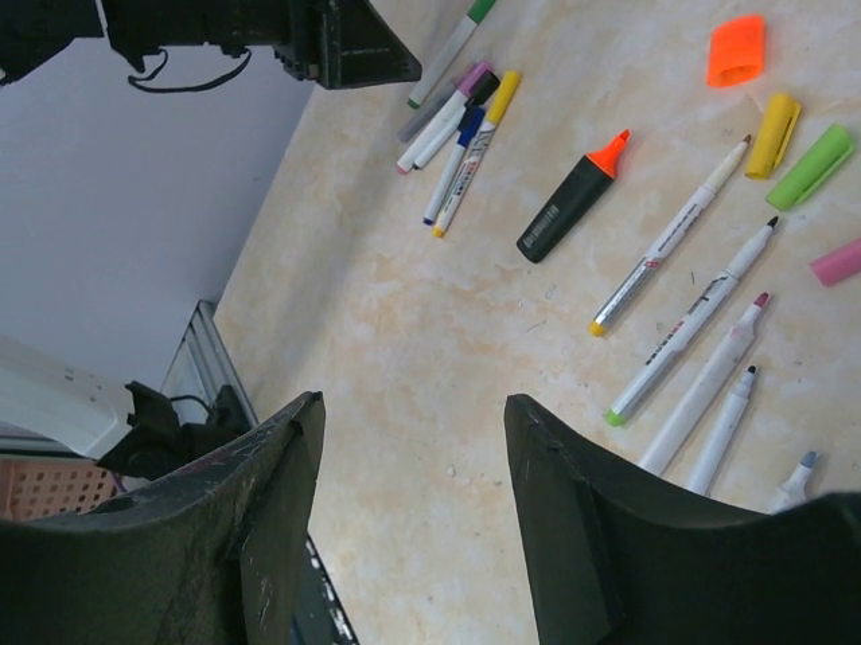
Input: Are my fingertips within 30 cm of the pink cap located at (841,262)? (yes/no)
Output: Yes
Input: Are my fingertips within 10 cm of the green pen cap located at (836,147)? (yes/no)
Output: No
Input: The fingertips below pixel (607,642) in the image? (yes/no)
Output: No
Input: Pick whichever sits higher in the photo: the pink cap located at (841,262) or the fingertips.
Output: The pink cap located at (841,262)
